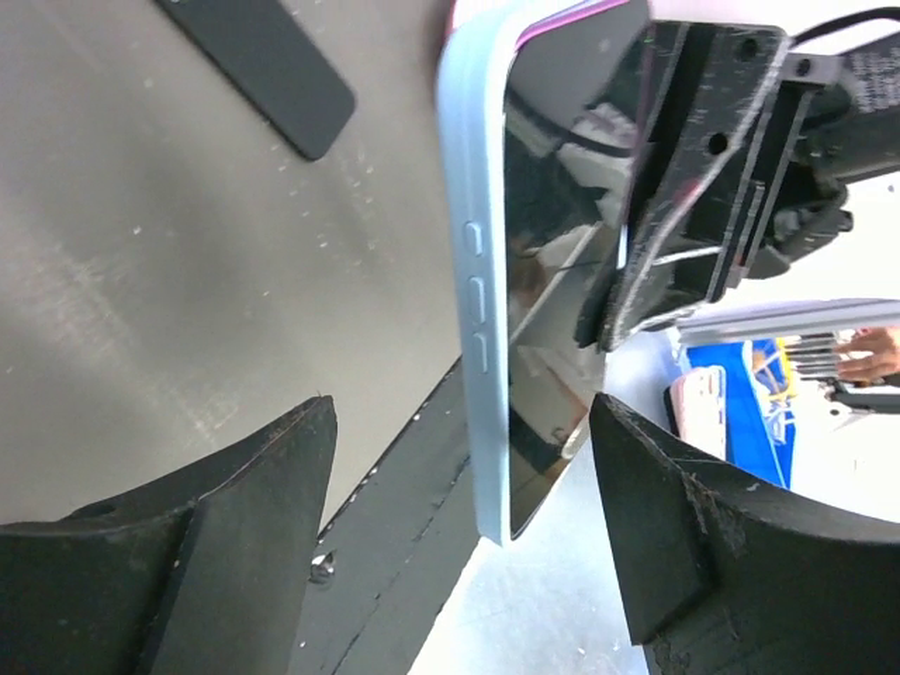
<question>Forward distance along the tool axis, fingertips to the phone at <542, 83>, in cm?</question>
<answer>2.0 cm</answer>
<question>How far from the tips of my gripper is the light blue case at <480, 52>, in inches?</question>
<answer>3.5 in</answer>
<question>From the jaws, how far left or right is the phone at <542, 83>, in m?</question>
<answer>Right: 0.015 m</answer>
